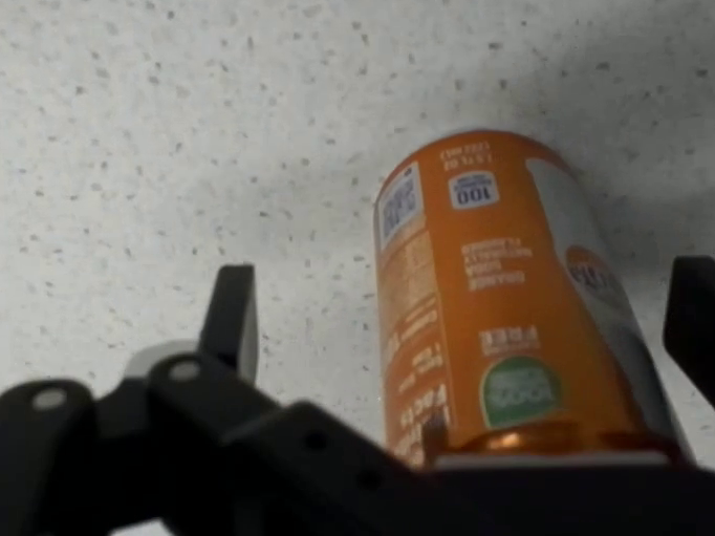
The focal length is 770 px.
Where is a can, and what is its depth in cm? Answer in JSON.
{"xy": [517, 367], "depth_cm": 13.7}
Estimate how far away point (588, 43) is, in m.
0.19
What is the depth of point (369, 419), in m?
0.28
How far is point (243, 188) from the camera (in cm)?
21.5
